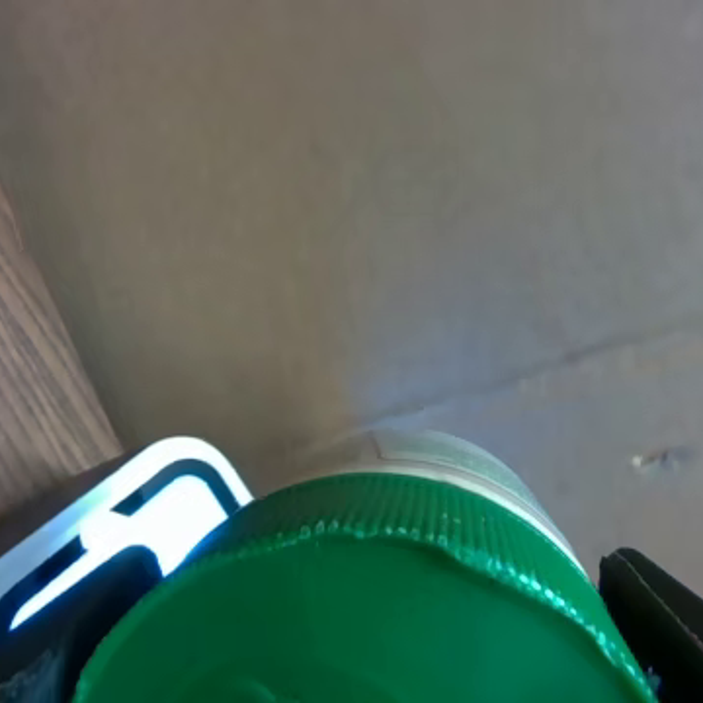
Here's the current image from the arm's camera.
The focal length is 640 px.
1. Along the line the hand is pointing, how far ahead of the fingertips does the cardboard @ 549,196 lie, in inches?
Roughly 5.9 in ahead of the tips.
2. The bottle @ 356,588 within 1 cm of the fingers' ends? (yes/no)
No
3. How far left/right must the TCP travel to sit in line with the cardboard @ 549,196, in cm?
Estimate: 5.5 cm right.
